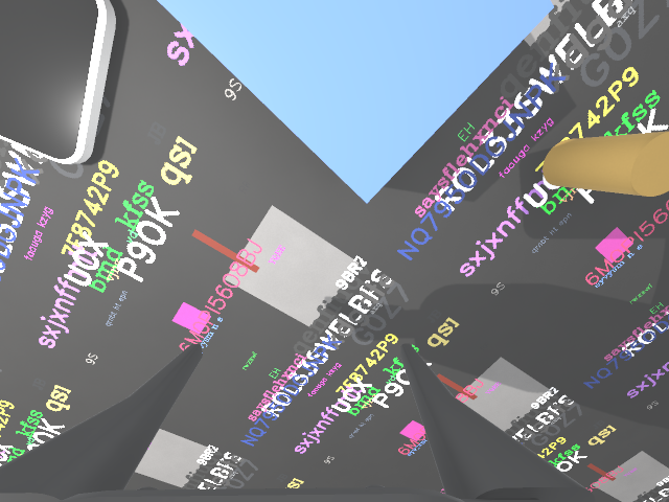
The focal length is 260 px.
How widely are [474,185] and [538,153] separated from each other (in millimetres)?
36

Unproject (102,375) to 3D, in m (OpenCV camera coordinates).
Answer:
(-0.150, 0.081, 0.169)

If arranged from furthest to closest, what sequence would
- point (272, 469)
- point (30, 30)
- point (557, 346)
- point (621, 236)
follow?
point (272, 469) → point (557, 346) → point (621, 236) → point (30, 30)

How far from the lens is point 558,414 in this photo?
0.203 metres

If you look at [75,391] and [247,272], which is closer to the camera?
[247,272]

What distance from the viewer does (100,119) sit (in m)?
0.121

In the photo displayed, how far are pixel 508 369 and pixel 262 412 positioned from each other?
0.583ft

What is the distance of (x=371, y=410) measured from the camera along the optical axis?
0.191 meters

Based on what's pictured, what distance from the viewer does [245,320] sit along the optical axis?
0.161 m

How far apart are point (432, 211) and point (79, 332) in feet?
0.721

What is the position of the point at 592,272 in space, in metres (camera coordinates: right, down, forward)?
(0.160, 0.013, 0.162)

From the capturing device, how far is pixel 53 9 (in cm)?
10.1

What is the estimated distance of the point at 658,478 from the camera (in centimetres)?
23.8

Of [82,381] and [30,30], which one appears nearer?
[30,30]

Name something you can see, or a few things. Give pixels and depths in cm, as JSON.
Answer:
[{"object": "cylinder", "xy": [612, 163], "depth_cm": 10.6}]

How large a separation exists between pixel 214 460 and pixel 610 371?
0.996 feet

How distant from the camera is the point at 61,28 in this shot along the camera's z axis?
0.103 m

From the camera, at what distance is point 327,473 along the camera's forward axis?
0.212 m
